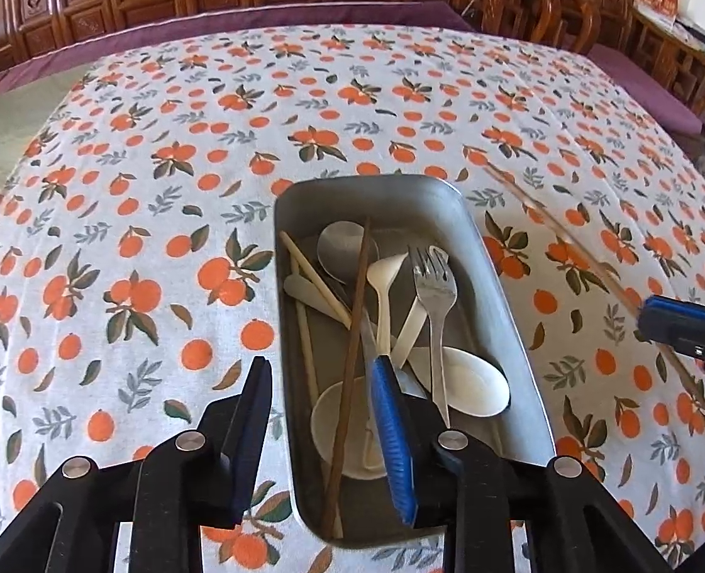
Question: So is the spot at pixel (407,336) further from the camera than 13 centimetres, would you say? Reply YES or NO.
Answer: YES

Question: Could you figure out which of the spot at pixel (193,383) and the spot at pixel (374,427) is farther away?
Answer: the spot at pixel (193,383)

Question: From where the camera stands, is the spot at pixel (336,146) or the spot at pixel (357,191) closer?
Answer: the spot at pixel (357,191)

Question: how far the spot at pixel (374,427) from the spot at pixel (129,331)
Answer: 17.5 centimetres

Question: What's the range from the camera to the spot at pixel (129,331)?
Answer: 23.2 centimetres

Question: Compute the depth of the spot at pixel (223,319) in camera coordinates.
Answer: 24.5 centimetres

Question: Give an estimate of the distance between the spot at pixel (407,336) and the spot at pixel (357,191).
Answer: 10.4 centimetres

